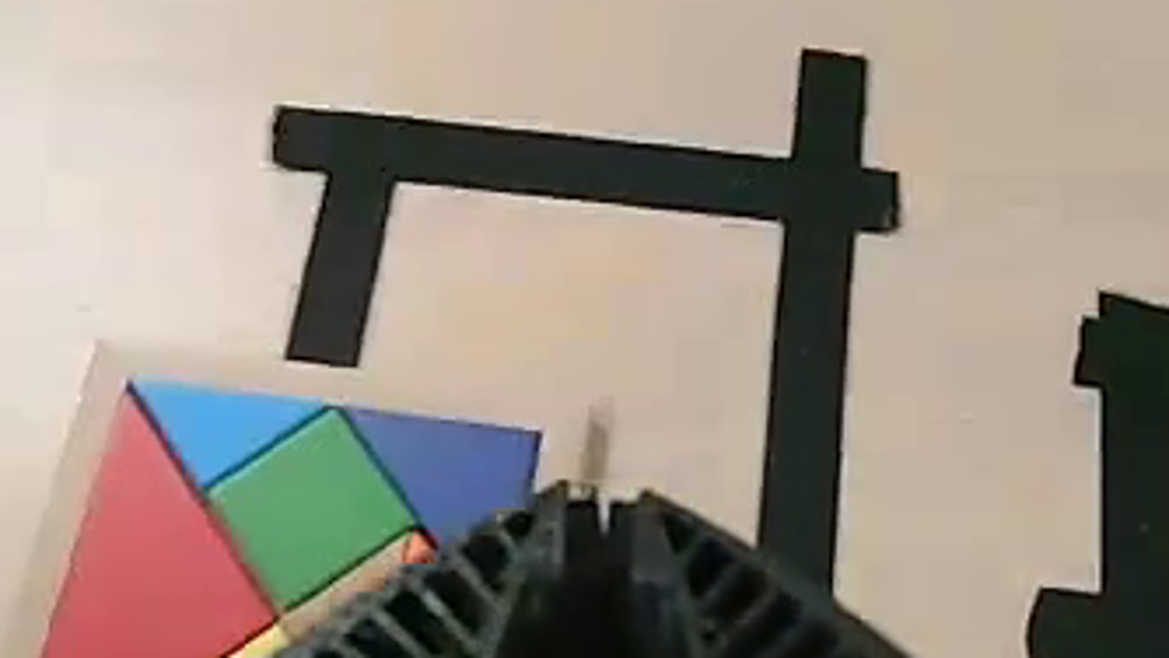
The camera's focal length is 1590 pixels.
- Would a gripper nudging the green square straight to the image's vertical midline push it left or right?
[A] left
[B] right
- [B] right
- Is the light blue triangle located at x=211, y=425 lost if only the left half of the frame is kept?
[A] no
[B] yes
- [A] no
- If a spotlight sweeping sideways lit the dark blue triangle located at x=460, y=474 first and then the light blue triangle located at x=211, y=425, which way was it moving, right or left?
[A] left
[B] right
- [A] left
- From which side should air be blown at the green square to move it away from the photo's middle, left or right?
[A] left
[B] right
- [B] right
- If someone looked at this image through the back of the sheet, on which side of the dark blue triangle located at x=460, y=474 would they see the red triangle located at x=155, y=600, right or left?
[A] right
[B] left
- [A] right
